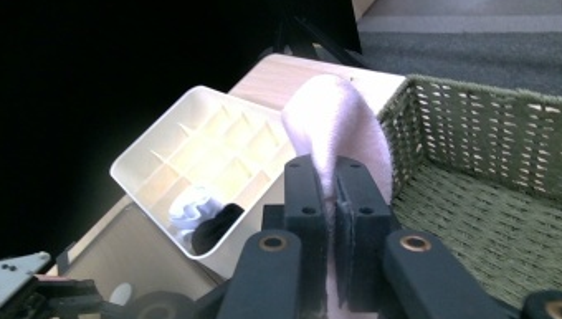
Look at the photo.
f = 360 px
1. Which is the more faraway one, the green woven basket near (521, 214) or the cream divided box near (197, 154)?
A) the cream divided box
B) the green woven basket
A)
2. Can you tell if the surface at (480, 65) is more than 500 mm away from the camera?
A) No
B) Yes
B)
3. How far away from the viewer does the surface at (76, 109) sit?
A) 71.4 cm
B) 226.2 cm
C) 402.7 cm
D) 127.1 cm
D)
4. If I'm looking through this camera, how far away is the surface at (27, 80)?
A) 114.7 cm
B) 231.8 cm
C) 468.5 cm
A)
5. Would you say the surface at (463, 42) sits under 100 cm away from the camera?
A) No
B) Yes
A)
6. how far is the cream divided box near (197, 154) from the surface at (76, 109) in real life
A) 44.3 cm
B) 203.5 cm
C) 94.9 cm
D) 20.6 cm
C)
